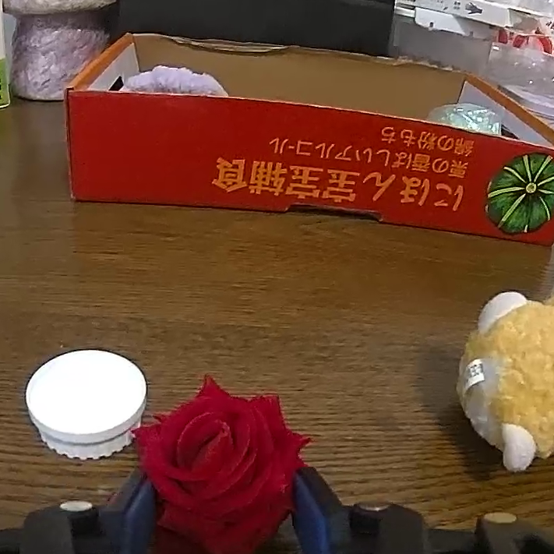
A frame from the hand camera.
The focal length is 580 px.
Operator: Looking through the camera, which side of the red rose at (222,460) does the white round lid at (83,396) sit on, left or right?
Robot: Left.
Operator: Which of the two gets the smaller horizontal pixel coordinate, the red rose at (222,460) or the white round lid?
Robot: The white round lid.
